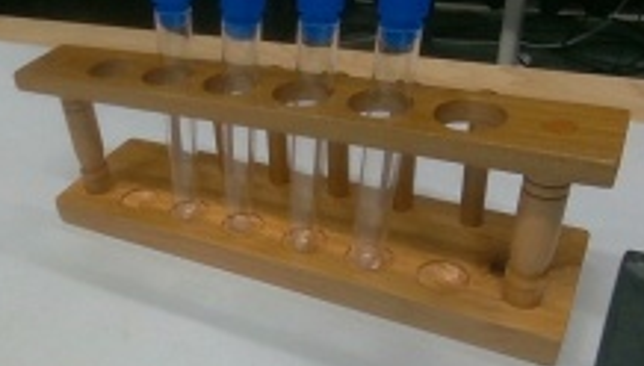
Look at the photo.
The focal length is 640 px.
**Which one's nearer, the spot at (28,258) or the spot at (161,98)? Tell me briefly.**
It looks like the spot at (161,98) is nearer.

**Farther one, the spot at (270,190) or the spot at (93,81)? Tell me briefly.**
The spot at (270,190) is farther.

**What is the distance between the camera and the spot at (31,216)? Tell me briefly.**
Close to 329 mm.

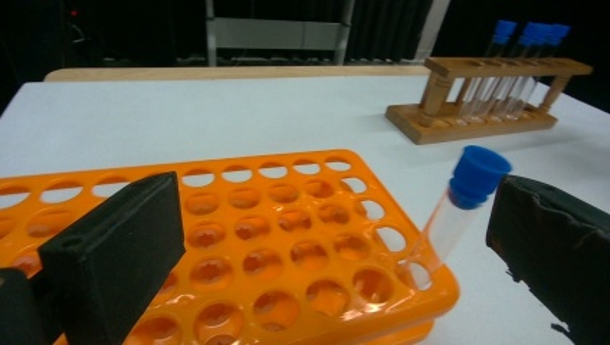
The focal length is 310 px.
**Which one's nearer, the spot at (271,148) or the spot at (183,49)? Tell me briefly.**
It looks like the spot at (271,148) is nearer.

**Farther one, the spot at (276,62) or the spot at (377,143)? Tell me briefly.**
The spot at (276,62) is farther.

**What is the distance between the camera and the spot at (557,154)? Tell me briefly.**
Close to 371 mm.

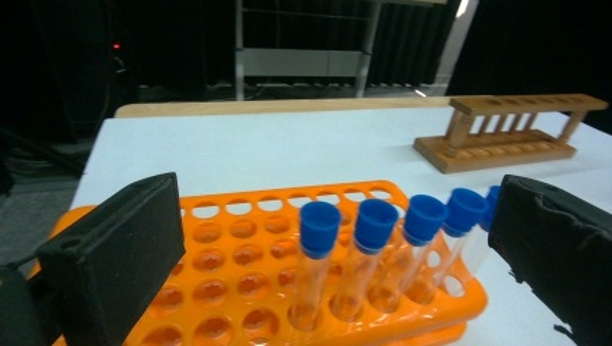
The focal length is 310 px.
**Which one's nearer, the spot at (396,87) or the spot at (524,237)? Tell me briefly.**
It looks like the spot at (524,237) is nearer.

**Farther one, the spot at (448,315) or the spot at (585,281)? Tell me briefly.**
The spot at (448,315) is farther.

**What is the distance between the camera and the spot at (322,56)? Tell me briefly.**
Close to 1843 mm.

